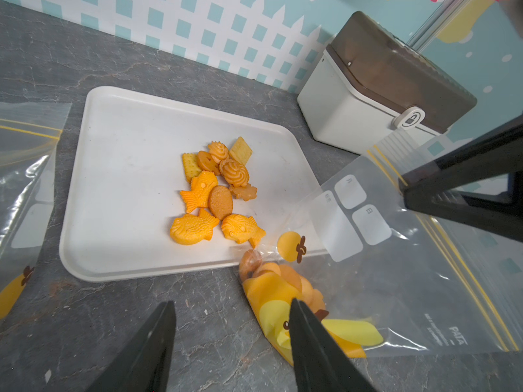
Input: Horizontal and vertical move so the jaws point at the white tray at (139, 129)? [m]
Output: left 0.132m, up 0.017m
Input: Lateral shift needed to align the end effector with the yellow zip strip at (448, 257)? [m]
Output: right 0.148m
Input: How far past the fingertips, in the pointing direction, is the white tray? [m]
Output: 0.260m
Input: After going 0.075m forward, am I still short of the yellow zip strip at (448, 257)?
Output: no
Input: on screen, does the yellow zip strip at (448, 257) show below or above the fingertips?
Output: above
